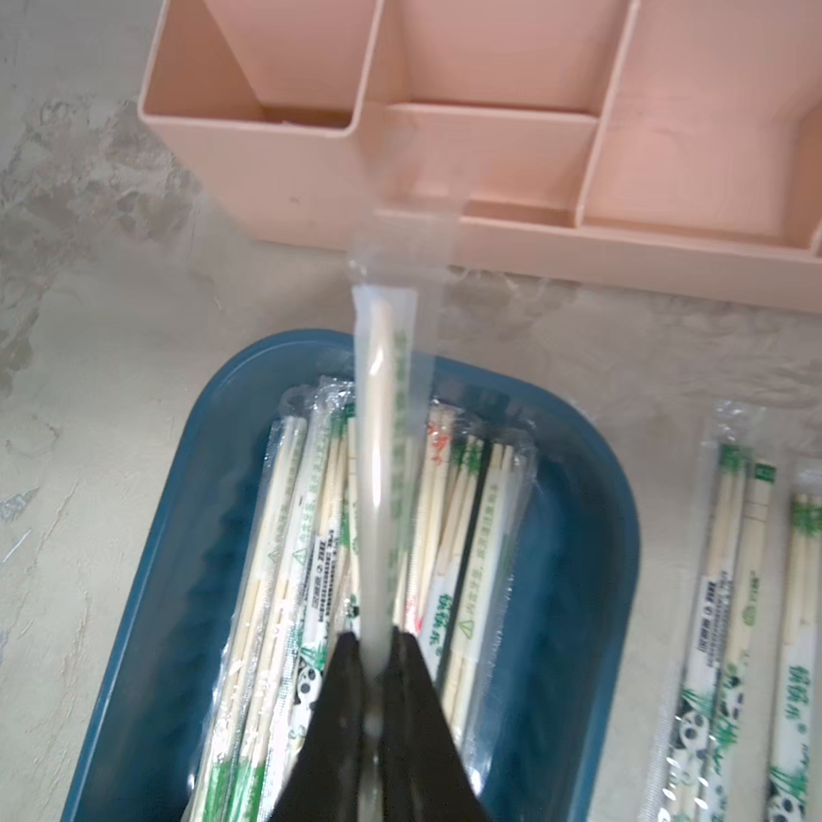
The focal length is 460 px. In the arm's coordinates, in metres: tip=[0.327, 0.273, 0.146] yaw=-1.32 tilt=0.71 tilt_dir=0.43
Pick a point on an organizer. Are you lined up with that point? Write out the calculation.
Organizer: pixel (764, 152)
Where the gripper would land if lowered vertically: (376, 671)
Error right in the image ~ 0.151 m
Error up in the image ~ 0.170 m
Image right, in the arm's axes = (cos(yaw), sin(yaw)) = (cos(-1.32), sin(-1.32)) = (0.248, -0.969)
Image up, in the arm's axes = (-sin(yaw), cos(yaw)) = (0.969, 0.248)
Move = error right * image right + error up * image up = 0.151 * (0.248, -0.969) + 0.170 * (0.969, 0.248) = (0.202, -0.104) m
New position = tip + move = (0.327, 0.273) + (0.202, -0.104) = (0.529, 0.169) m
Distance to move = sqrt(0.202**2 + (-0.104)**2) = 0.227 m
Lined up (within 0.02 m)? 0.227 >= 0.02, so no
